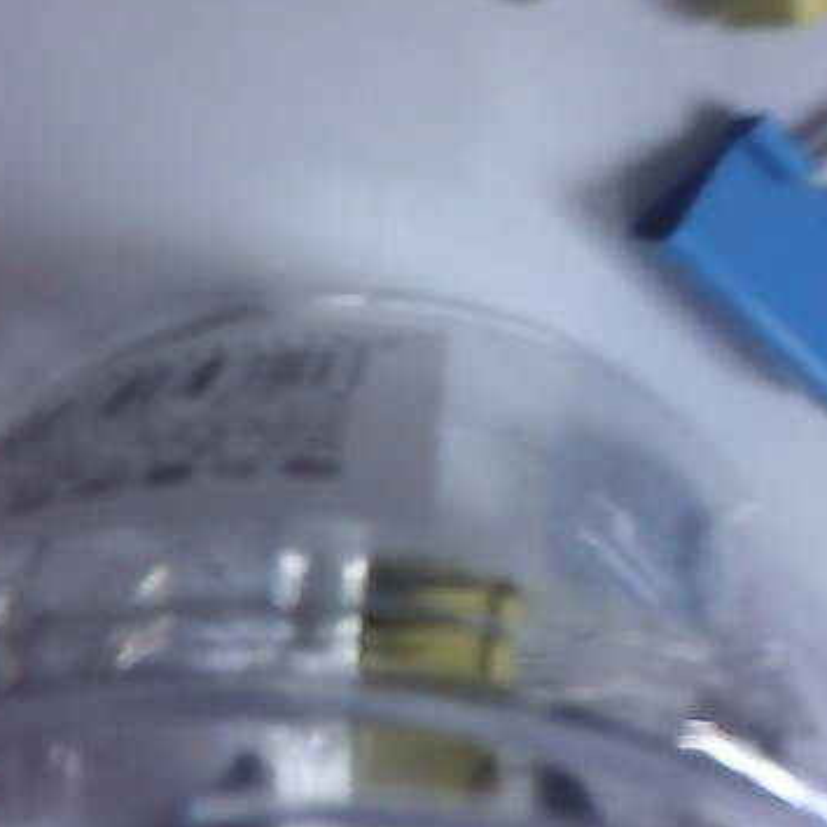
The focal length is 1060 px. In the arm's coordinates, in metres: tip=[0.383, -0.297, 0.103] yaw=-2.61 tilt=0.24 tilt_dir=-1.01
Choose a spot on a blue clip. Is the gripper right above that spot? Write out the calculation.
Blue clip: at (825, 288)
Going straight down, the gripper lands at: (426, 650)
Error right in the picture ≈ 0.036 m
Error up in the picture ≈ 0.042 m
Picture right, in the arm's axes = (cos(yaw), sin(yaw)) = (cos(-2.61), sin(-2.61)) = (-0.862, -0.507)
Picture up, in the arm's axes = (-sin(yaw), cos(yaw)) = (0.507, -0.862)
Move = error right × picture right + error up × picture up = 0.036 × (-0.862, -0.507) + 0.042 × (0.507, -0.862) = (-0.010, -0.054) m
Goal = tip + move = (0.383, -0.297) + (-0.010, -0.054) = (0.373, -0.351) m
Distance to move = √((-0.010)² + (-0.054)²) = 0.055 m
Lined up (within 0.02 m)? 0.055 ≥ 0.02, so no
